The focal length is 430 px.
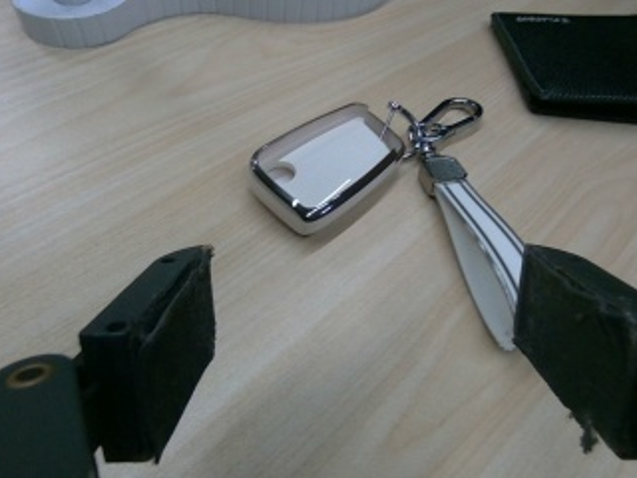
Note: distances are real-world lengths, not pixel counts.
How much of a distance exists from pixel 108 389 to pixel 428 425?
9.5 cm

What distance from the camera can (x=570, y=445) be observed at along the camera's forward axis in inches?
4.96

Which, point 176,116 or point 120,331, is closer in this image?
point 120,331

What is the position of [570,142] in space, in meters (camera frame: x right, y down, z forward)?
(0.128, -0.049, 0.215)

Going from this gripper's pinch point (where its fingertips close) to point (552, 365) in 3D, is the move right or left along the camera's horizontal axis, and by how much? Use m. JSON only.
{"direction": "right", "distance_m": 0.033}

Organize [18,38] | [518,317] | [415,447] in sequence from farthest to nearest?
[18,38], [415,447], [518,317]

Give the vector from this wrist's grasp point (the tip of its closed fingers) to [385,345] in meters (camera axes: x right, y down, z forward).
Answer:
(0.009, 0.027, 0.027)

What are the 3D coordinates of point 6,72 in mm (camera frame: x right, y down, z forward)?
(-148, -79, 210)

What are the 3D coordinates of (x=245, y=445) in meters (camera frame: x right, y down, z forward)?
(-0.020, 0.057, 0.120)

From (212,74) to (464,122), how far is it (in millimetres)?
130

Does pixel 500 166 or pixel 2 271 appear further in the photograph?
pixel 500 166

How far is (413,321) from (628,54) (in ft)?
0.720

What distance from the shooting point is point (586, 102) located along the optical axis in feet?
0.708

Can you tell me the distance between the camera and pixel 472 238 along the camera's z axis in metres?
0.152

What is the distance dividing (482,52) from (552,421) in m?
0.217

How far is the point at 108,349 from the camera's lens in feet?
0.207

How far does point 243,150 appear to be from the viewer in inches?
7.50

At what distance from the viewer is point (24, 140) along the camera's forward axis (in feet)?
0.602

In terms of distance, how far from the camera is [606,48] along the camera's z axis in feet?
0.799

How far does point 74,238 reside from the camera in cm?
15.6

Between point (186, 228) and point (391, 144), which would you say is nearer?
point (186, 228)

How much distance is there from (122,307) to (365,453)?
0.274 ft

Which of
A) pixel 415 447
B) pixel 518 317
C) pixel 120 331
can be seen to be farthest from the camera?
pixel 415 447

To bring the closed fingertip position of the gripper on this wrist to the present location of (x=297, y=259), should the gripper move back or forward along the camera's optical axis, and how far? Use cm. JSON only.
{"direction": "forward", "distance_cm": 4.5}

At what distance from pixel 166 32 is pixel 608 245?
0.246 metres

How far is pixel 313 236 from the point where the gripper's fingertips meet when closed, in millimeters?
55

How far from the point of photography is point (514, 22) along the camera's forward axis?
0.261 meters
